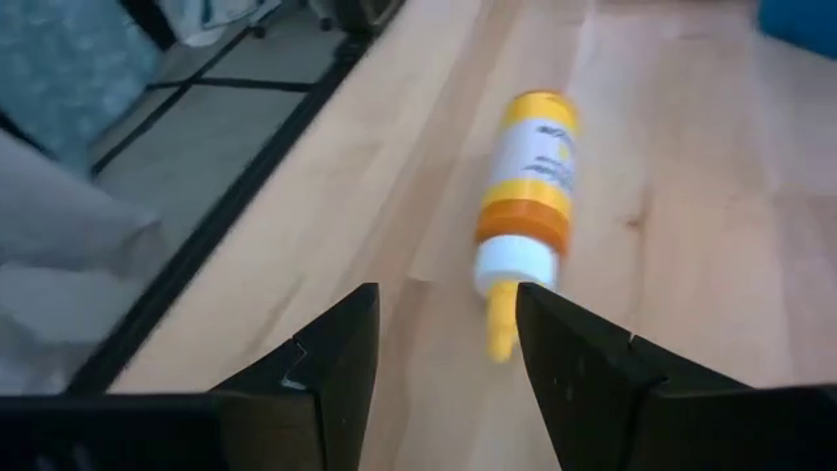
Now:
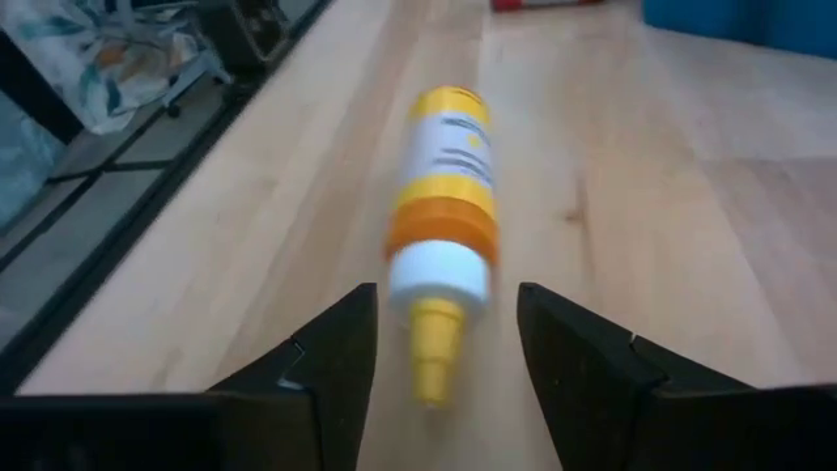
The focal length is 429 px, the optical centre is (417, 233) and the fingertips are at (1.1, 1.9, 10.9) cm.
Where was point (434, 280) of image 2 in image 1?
[510, 268]
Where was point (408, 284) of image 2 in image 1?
[490, 269]
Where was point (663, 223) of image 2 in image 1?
[715, 243]
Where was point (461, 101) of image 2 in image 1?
[552, 109]
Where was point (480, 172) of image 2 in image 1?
[563, 179]
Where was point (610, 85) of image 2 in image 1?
[701, 95]
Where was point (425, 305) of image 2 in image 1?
[503, 286]
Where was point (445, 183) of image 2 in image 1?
[530, 188]
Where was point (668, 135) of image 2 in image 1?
[745, 159]
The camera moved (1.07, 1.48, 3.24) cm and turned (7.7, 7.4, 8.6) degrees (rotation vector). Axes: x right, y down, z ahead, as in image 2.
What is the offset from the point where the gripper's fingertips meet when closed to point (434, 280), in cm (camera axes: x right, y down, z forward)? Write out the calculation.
Same point in image 1: (510, 268)
Lens distortion: small
Corrected for the turn = (510, 268) rotated by (-7.7, -7.4, -8.6) degrees = (463, 315)
Shift in y = 315 − 280 = 35 px
Pixels from centre = 315 − 233 = 82 px
Depth = (focal length × move down − pixels from centre × move ahead) / shift = (429 × 1.48 − 82 × 3.24) / 35 = (634.92 − 265.68) / 35 = 369.24 / 35 = 10.5 cm
Right of the camera = (x − centre x) × depth / focal length = (434 − 417) × 10.5 / 429 = 0.4 cm
Down from the camera = (y − centre y) × depth / focal length = (280 − 233) × 10.5 / 429 = 1.2 cm
From the fingertips = (right, down, depth) − fingertips = (0.4, 1.2, 10.5) − (1.1, 1.9, 10.9) = (-0.7, -0.7, -0.4) cm
If I closed now, would that point be between the fingertips? yes
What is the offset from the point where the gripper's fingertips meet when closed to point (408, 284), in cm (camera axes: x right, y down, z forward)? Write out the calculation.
Same point in image 1: (490, 269)
Lens distortion: small
Corrected for the turn = (490, 269) rotated by (-7.7, -7.4, -8.6) degrees = (444, 320)
Shift in x = 444 − 408 = 36 px
Pixels from centre = 444 − 417 = 27 px
Depth = (focal length × move right − pixels from centre × move ahead) / shift = (429 × 1.07 − 27 × 3.24) / 36 = (459.03 − 87.48) / 36 = 371.55 / 36 = 10.3 cm
Right of the camera = (x − centre x) × depth / focal length = (408 − 417) × 10.3 / 429 = -0.2 cm
Down from the camera = (y − centre y) × depth / focal length = (284 − 233) × 10.3 / 429 = 1.2 cm
From the fingertips = (right, down, depth) − fingertips = (-0.2, 1.2, 10.3) − (1.1, 1.9, 10.9) = (-1.3, -0.7, -0.6) cm
If I closed now, would that point be between the fingertips? yes
